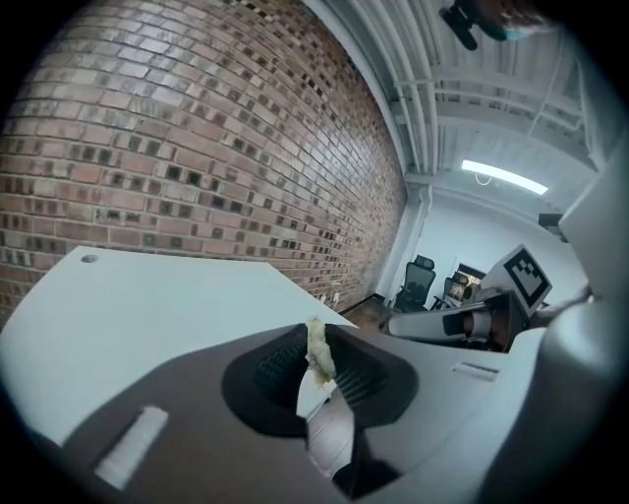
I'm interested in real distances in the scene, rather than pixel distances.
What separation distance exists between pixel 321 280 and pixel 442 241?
8.539ft

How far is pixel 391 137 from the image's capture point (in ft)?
4.616

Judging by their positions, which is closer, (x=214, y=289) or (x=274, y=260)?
(x=214, y=289)

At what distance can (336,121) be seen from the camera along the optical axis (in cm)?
75.9

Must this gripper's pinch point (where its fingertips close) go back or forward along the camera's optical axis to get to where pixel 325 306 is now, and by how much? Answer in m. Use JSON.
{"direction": "forward", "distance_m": 0.377}

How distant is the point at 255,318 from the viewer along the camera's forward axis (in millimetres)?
321

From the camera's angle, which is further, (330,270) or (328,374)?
(330,270)

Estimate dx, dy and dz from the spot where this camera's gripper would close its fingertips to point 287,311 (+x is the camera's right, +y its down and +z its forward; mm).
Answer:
(-83, 115, 285)

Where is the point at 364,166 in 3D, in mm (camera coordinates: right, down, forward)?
(433, -735, 1151)

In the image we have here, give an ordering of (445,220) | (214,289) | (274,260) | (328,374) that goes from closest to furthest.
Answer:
1. (328,374)
2. (214,289)
3. (274,260)
4. (445,220)

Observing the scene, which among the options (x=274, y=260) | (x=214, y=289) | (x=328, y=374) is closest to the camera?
(x=328, y=374)

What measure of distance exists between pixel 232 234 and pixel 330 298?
115.8 cm

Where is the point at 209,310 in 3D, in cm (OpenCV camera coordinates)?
(-23.6, 13.4, 28.2)

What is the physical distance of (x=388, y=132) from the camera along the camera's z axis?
1323 millimetres

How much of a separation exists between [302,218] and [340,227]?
17.14 inches

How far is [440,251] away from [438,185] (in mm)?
1195

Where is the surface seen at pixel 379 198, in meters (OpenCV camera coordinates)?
(0.771, -0.625, 1.607)

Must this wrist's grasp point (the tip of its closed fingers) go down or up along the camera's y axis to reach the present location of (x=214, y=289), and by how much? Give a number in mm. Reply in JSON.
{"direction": "down", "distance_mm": 54}

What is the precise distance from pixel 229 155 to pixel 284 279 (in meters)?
0.539

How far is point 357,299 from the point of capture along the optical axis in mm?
2194

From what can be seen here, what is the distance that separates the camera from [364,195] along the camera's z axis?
4.263ft

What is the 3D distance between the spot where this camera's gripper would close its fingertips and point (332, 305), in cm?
155.1

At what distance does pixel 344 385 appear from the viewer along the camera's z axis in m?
0.072

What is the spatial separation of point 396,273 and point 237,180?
2.903m

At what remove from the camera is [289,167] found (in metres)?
0.662

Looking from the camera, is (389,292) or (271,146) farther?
(389,292)

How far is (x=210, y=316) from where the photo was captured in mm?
267
